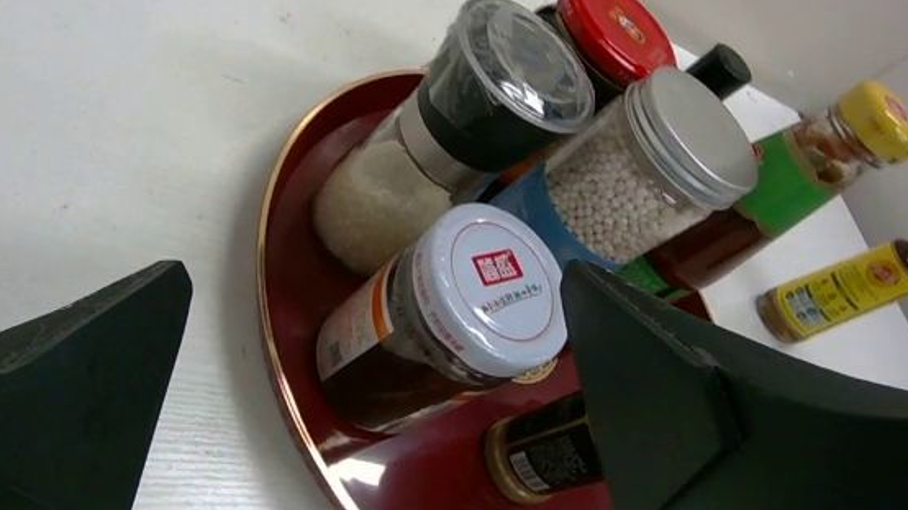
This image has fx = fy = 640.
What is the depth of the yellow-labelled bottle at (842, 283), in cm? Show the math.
Actual size: about 3.9 cm
Endpoints: (835, 264), (856, 318)
Apparent size = sqrt((856 - 835)^2 + (318 - 264)^2) = 58 px
Distance = focal length * actual size / apparent size = 640 * 3.9 / 58 = 43.0 cm
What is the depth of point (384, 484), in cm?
26.2
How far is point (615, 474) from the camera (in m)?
0.12
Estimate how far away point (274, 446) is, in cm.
24.9
